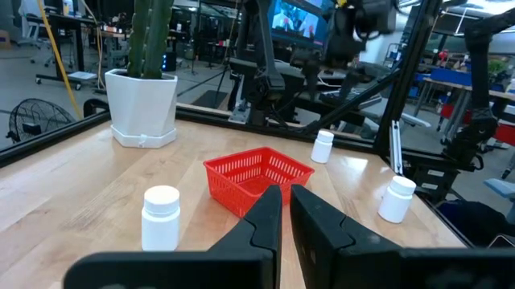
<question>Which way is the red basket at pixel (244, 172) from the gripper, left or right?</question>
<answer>left</answer>
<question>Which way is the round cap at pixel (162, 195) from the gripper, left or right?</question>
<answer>left</answer>
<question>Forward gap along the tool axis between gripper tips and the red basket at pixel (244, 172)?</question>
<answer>32.8cm</answer>
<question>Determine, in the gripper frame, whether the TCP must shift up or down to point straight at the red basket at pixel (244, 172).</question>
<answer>down</answer>
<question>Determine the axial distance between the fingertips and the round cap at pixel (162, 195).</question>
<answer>14.7cm</answer>
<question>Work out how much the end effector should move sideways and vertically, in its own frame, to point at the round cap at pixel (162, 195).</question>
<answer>11.5cm left and 8.8cm down</answer>
